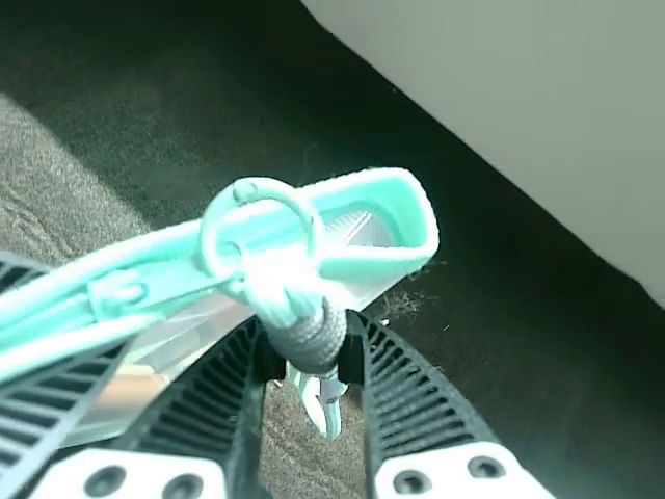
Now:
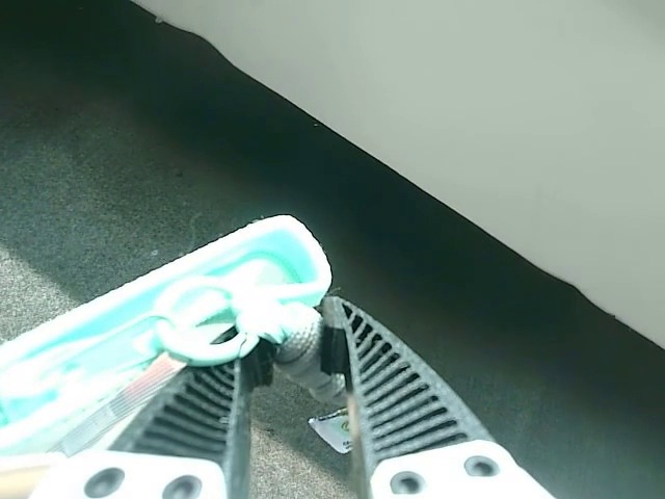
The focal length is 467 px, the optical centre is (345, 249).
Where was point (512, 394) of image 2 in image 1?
[581, 455]
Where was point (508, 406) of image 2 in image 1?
[575, 465]
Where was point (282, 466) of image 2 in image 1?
hidden
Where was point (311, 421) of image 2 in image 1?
hidden
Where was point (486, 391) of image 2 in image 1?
[558, 446]
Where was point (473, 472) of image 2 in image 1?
on the gripper
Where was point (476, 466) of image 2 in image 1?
on the gripper
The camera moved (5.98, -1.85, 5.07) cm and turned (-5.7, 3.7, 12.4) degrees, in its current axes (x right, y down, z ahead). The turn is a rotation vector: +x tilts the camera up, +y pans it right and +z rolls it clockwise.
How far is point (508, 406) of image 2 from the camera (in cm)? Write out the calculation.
In image 1: (575, 465)
Lens distortion: small
Corrected for the turn = (575, 465) rotated by (5.7, -3.7, -12.4) degrees = (565, 359)
Parallax in x = 565 − 508 = 57 px
Pixels from centre = 565 − 345 = 220 px
Depth = (focal length × move right − pixels from centre × move ahead) / parallax = (467 × 5.98 − 220 × 5.07) / 57 = (2792.66 − 1115.4) / 57 = 1677.26 / 57 = 29.4 cm
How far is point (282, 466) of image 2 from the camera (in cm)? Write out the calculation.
In image 1: hidden, so can't triangulate
Estimated depth ≈ 25.7 cm
